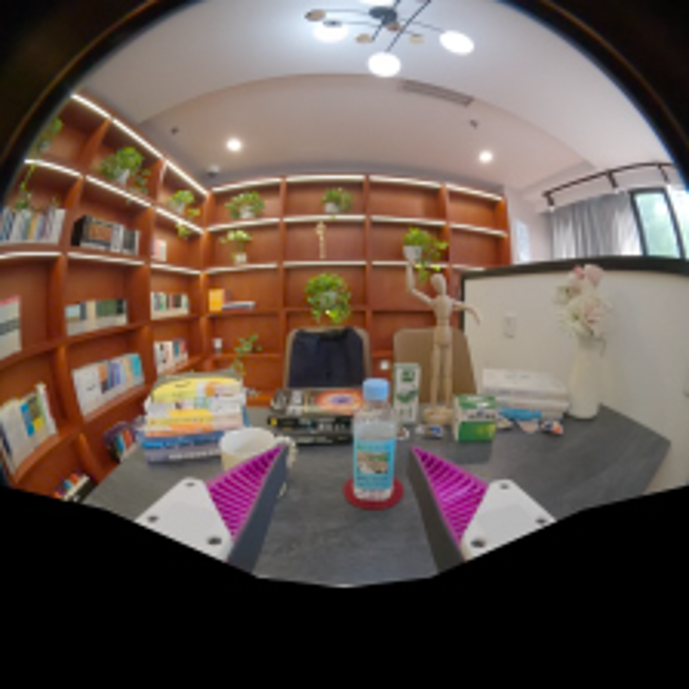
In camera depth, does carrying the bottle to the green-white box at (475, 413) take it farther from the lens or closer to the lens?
farther
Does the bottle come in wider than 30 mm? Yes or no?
yes
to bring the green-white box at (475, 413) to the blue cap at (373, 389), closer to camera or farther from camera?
closer
